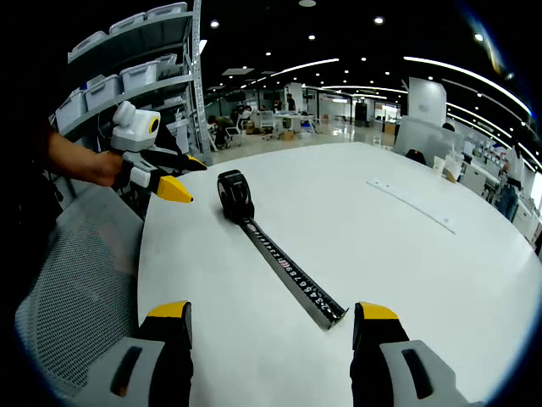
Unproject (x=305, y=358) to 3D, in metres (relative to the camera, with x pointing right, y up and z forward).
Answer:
(0.031, -0.140, 0.135)

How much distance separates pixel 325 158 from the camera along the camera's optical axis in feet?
2.13

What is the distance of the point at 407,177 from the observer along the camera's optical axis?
20.30 inches

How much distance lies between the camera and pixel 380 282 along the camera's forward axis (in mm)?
200

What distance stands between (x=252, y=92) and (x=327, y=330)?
20.066 ft

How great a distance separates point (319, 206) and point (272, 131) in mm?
4681

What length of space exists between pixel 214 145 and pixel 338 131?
3458 millimetres

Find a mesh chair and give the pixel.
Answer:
(75,281)

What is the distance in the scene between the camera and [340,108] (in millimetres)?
4662

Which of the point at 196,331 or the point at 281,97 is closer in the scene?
the point at 196,331

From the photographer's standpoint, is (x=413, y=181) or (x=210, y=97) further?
(x=210, y=97)

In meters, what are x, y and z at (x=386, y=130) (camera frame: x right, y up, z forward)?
(3.463, 2.652, 4.253)

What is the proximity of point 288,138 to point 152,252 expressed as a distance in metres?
4.45

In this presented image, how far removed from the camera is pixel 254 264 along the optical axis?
243 mm

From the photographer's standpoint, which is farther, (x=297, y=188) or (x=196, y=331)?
(x=297, y=188)

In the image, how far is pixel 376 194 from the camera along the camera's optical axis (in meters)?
0.40

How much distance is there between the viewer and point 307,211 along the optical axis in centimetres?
34.9

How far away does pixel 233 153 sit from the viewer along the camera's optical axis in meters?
3.42
